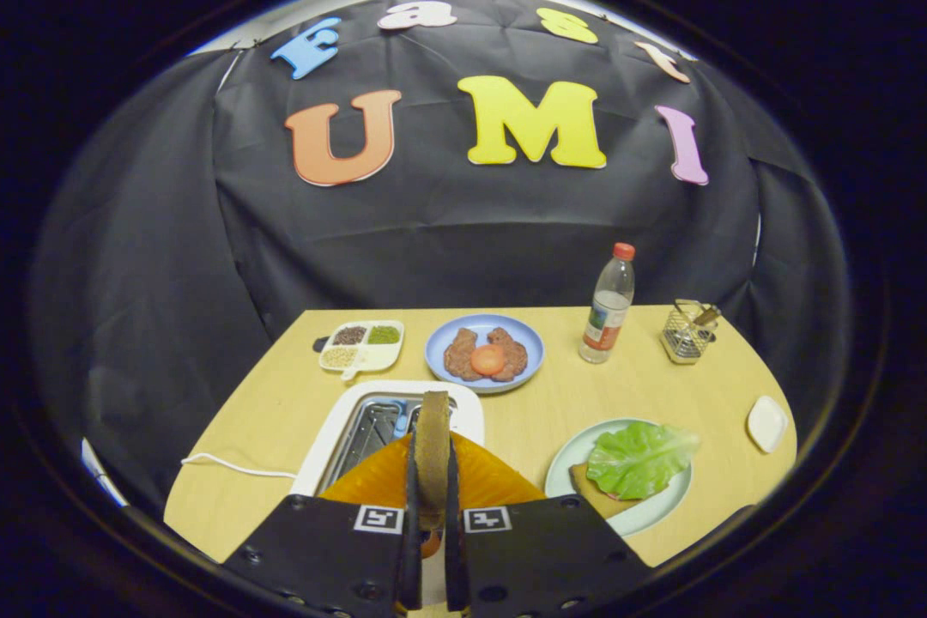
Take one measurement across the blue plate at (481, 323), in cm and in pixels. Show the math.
True size: about 21.8 cm
Edge pixels: (425, 354), (543, 354)
Size in the image = 543 - 425 = 118 px
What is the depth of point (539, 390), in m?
0.414
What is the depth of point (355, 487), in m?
0.080
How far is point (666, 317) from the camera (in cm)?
53.3
